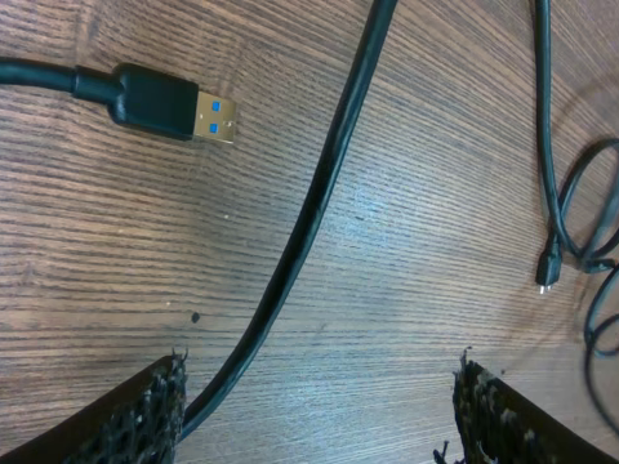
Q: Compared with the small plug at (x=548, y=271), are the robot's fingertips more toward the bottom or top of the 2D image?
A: bottom
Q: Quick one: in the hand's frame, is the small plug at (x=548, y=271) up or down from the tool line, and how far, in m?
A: 0.065 m down
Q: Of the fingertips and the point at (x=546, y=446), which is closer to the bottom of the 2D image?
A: the point at (x=546, y=446)
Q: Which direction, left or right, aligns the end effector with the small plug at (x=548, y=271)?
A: right
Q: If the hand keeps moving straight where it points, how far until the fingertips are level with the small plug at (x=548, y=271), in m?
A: 0.155 m
